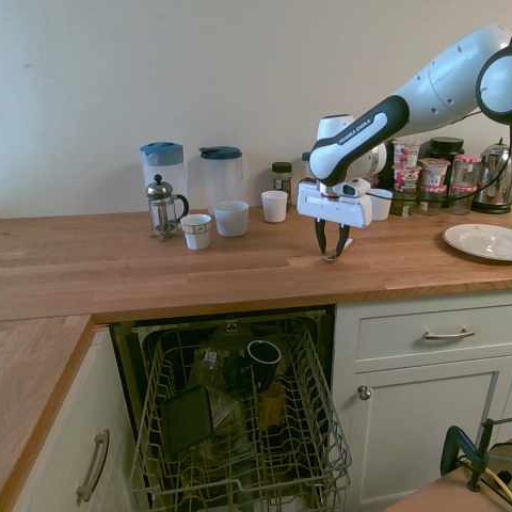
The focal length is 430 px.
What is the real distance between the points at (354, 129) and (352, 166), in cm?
9.0
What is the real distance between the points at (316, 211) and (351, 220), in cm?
10.1
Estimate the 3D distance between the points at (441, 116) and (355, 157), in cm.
16.6
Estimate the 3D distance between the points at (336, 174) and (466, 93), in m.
0.277
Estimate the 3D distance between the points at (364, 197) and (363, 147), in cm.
22.3
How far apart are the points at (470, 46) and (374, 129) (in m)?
0.194
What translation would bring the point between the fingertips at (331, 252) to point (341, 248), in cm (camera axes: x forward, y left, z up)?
-4.0, -2.3, 1.1
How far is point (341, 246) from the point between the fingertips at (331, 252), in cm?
4.9
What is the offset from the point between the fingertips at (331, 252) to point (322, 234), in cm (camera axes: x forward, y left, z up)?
-1.0, 2.3, 4.7
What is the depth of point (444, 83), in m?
0.679
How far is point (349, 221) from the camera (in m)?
1.036
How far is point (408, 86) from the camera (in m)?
0.733
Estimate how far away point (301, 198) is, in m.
1.100
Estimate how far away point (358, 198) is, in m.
0.992
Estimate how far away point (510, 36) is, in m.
0.628
